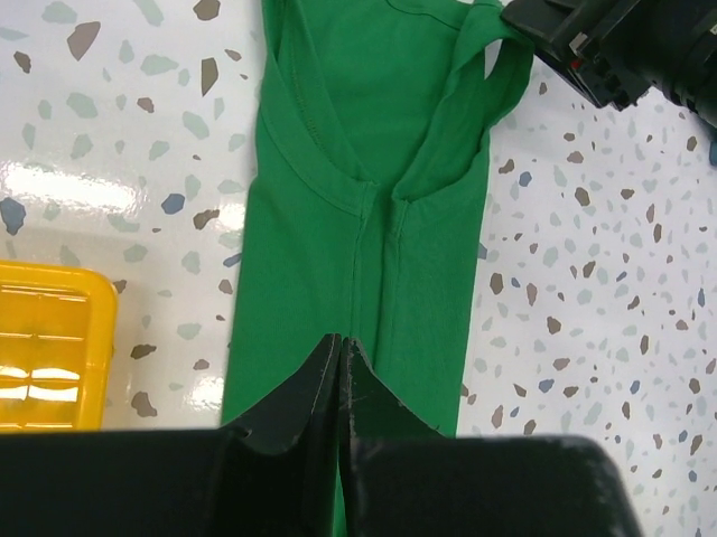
sensor-to-point <388, 182> distance:
0.340 meters.
depth reading for point <55, 340>:
0.265 meters.
straight-line distance point <587, 354> to point <98, 160>:
0.443 meters.
